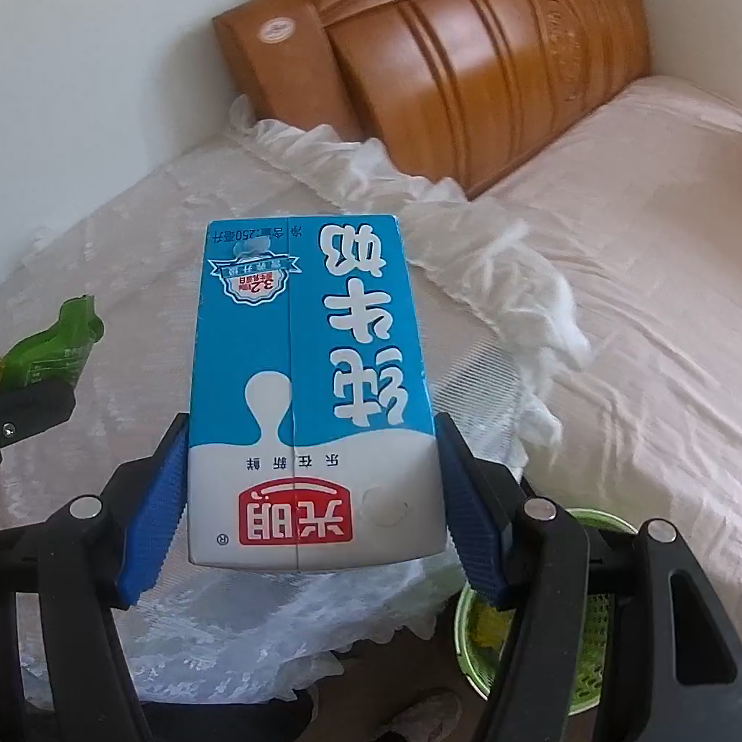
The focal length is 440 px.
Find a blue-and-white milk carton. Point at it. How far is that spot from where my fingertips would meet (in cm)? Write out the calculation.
Where the fingertips would meet: pixel (315, 433), depth ≈ 12.9 cm
Blue-and-white milk carton: pixel (314, 467), depth ≈ 9.0 cm
Ahead = object depth - fingertip depth = 9.0 - 12.9 = -3.9 cm
Right of the fingertips ≈ -0.1 cm
Down from the fingertips ≈ -0.3 cm
Distance = sqrt(ahead^2 + right^2 + down^2) = sqrt((-3.9)^2 + (-0.1)^2 + (-0.3)^2) = 3.9 cm
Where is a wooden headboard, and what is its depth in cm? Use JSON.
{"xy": [462, 40], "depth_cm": 67.1}
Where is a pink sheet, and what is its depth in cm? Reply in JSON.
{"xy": [677, 215], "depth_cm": 68.5}
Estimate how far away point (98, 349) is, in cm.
41.3
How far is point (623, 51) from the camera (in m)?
0.924
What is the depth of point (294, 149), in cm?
53.9
